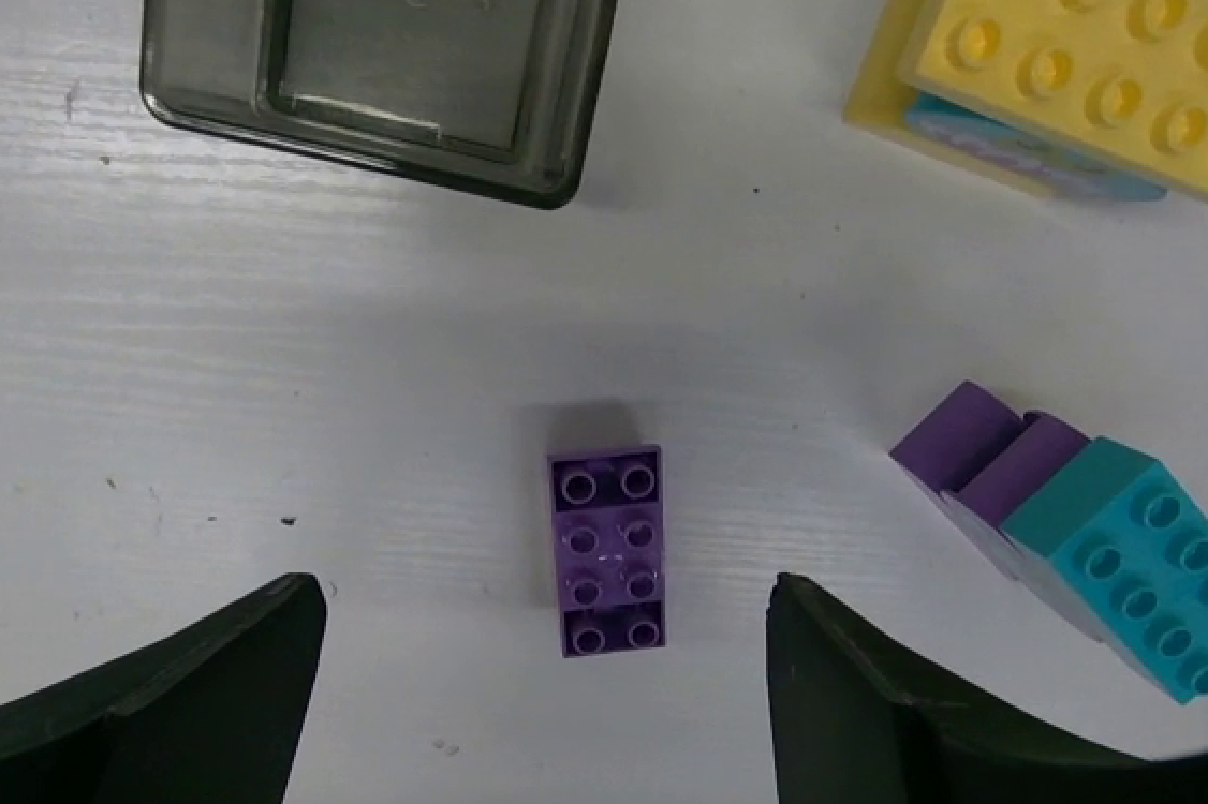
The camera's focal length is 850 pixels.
Q1. In the real world, how wide is the purple lego at (606,494) (inches)? Leave out the unit.
A1. 1.2

Q2. In three-dimensional space, how far apart are the yellow brick at (1116,71) and the purple lego at (606,494) (inches)? Leave out the unit.
A2. 5.6

Q3. When you look at this photo, can you tell me which of the two, the yellow brick at (1116,71) or the purple lego at (606,494), is positioned farther away from the camera that took it?
A3. purple lego

